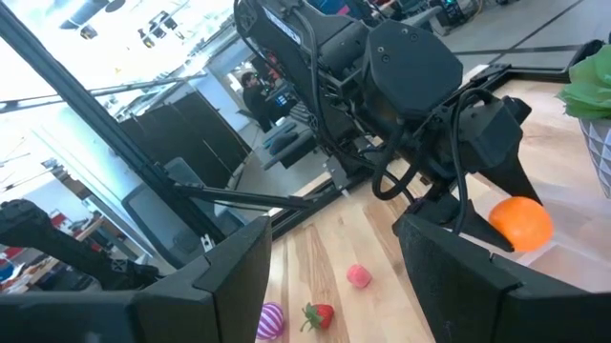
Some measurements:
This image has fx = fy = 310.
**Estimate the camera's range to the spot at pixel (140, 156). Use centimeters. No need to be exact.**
64 cm

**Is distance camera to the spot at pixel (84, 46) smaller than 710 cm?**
Yes

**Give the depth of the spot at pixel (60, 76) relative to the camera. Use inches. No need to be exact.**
23 in

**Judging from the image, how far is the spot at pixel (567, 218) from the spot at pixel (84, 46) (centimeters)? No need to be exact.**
453 cm

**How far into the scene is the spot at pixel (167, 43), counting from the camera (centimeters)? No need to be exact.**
427 cm

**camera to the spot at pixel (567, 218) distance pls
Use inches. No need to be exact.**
13 in

